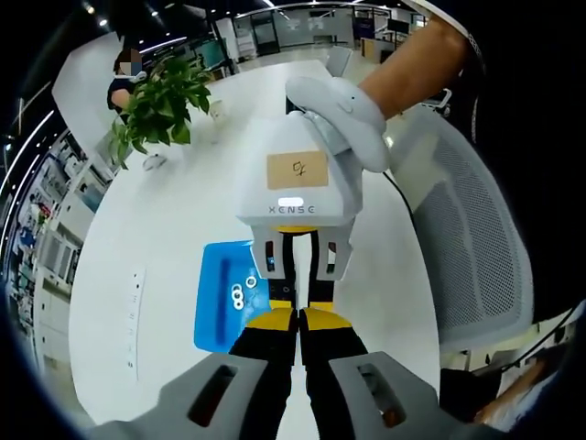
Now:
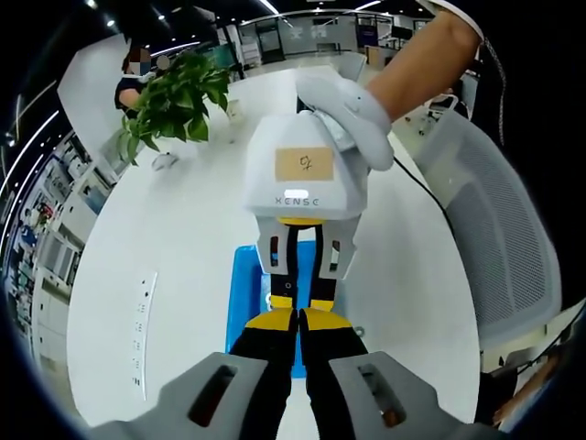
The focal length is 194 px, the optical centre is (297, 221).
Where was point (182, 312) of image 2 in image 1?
[166, 301]
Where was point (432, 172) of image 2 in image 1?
[403, 169]
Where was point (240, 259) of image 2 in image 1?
[209, 256]
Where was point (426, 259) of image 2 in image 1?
[384, 259]
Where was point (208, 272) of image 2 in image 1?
[187, 266]
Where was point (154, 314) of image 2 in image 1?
[143, 304]
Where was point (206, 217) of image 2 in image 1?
[187, 216]
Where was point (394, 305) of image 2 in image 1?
[346, 302]
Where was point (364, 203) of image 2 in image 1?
moved
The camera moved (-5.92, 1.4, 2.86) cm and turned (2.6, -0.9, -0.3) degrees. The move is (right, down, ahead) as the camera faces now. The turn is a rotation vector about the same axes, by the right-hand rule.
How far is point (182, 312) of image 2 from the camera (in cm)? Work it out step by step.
Same point in image 1: (166, 301)
Lens distortion: too large to triangulate
Estimated depth ~ 26.1 cm
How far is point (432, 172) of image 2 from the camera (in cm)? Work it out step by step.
Same point in image 1: (403, 169)
Lens distortion: too large to triangulate
Estimated depth ~ 36.3 cm
